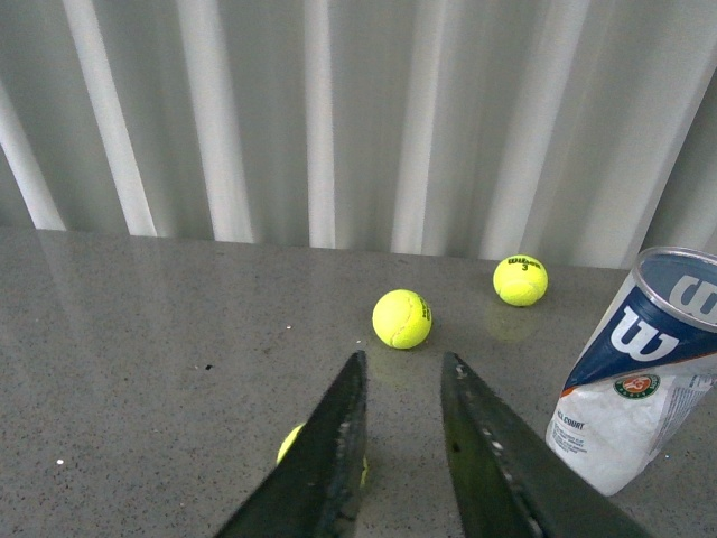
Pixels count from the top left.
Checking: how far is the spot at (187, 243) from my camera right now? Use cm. 70.4 centimetres
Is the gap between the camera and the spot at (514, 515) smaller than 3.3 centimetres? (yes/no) No
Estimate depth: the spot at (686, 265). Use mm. 288 millimetres
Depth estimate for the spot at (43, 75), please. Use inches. 24.0 inches
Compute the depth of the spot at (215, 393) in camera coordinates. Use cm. 44.2 centimetres
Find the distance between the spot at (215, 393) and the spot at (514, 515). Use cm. 42.0 centimetres
